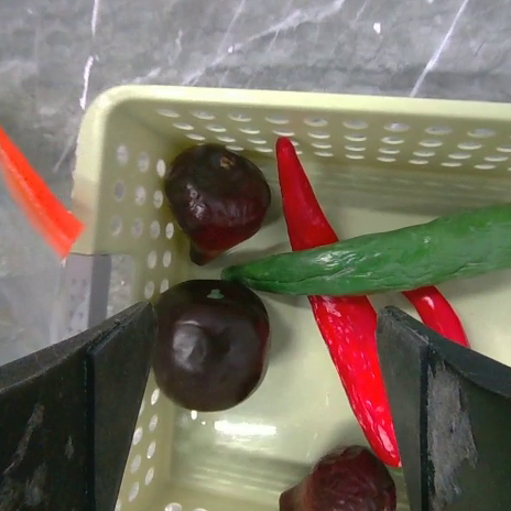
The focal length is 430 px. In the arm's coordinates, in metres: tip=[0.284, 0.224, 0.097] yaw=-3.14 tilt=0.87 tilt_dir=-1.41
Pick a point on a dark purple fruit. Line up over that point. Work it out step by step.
Dark purple fruit: pixel (209, 357)
Spot straight below the gripper: (296, 295)
Gap right in the image ≈ -0.033 m
Gap up in the image ≈ -0.025 m
Image right, in the arm's axes = (cos(yaw), sin(yaw)) = (cos(-3.14), sin(-3.14)) = (-1.000, -0.002)
Image up, in the arm's axes = (-sin(yaw), cos(yaw)) = (0.002, -1.000)
Move = gap right × image right + gap up × image up = -0.033 × (-1.000, -0.002) + (-0.025) × (0.002, -1.000) = (0.033, 0.025) m
Target = tip + move = (0.284, 0.224) + (0.033, 0.025) = (0.317, 0.249) m
Length of the move = √(0.033² + 0.025²) = 0.041 m
Already lined up (within 0.02 m)? 0.041 ≥ 0.02, so no
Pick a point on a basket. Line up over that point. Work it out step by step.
Basket: pixel (390, 162)
Spot straight below the gripper: (296, 295)
Gap right in the image ≈ 0.042 m
Gap up in the image ≈ 0.063 m
Image right, in the arm's axes = (cos(yaw), sin(yaw)) = (cos(-3.14), sin(-3.14)) = (-1.000, -0.002)
Image up, in the arm's axes = (-sin(yaw), cos(yaw)) = (0.002, -1.000)
Move = gap right × image right + gap up × image up = 0.042 × (-1.000, -0.002) + 0.063 × (0.002, -1.000) = (-0.042, -0.063) m
Target = tip + move = (0.284, 0.224) + (-0.042, -0.063) = (0.242, 0.161) m
Length of the move = √((-0.042)² + (-0.063)²) = 0.076 m
Already lined up (within 0.02 m)? 0.076 ≥ 0.02, so no
